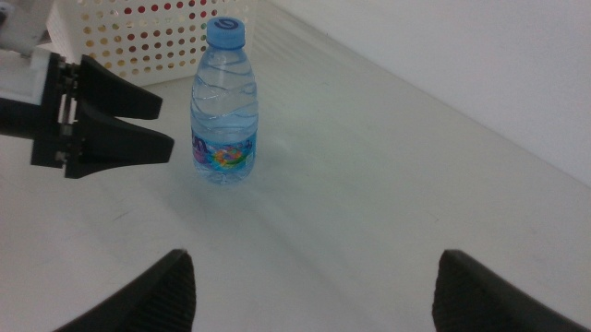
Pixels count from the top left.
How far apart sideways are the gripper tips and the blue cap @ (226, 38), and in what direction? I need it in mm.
left 63
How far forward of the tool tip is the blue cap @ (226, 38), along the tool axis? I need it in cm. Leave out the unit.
25.1
